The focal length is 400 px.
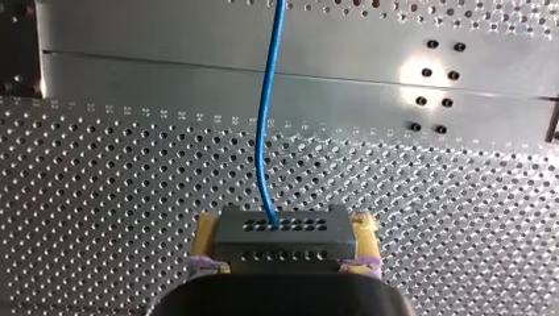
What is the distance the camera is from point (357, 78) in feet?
1.439

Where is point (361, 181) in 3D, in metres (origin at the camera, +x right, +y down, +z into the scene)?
(0.097, 0.014, 0.475)

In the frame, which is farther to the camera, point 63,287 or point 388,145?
point 63,287

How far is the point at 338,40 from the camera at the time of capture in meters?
0.426

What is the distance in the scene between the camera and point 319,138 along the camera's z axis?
1.504 ft

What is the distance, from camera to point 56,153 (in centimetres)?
45.6

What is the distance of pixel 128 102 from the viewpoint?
441mm

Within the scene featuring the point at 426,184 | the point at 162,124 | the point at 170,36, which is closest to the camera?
the point at 170,36

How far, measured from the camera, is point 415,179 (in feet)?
1.563

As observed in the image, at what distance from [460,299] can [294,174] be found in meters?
0.285

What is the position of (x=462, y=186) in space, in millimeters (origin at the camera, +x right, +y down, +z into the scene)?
(218, 21, 481)

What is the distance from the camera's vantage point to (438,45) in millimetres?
427

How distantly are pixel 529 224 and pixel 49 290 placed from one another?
613 mm

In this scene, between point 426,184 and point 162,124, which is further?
point 426,184

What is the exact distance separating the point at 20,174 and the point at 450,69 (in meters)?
0.503

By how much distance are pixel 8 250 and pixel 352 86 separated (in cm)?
46.1

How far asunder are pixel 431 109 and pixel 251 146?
0.210m

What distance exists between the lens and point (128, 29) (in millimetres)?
418

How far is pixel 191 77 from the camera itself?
434mm

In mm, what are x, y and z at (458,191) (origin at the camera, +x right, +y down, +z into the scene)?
(214, 27, 483)

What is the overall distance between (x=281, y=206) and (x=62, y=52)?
11.60 inches

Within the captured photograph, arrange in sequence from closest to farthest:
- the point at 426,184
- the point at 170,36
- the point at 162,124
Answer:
the point at 170,36 < the point at 162,124 < the point at 426,184

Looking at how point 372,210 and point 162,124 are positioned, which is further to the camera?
point 372,210
